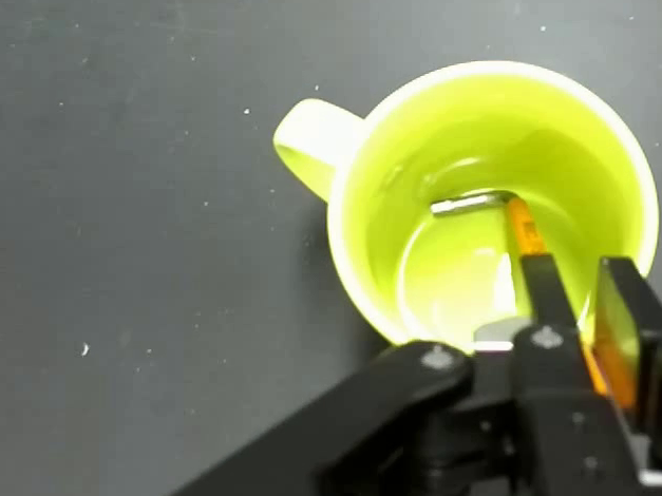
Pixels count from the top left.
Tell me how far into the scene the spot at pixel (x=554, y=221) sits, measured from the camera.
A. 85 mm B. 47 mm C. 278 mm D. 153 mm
C
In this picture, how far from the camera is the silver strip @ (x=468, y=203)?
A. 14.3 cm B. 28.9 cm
B
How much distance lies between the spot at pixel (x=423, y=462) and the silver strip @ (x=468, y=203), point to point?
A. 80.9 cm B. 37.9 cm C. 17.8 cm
C
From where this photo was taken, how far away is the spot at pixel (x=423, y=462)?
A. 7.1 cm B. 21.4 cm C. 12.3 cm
C
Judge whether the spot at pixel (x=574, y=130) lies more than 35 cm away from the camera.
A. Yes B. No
B
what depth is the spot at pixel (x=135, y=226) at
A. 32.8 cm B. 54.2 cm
A
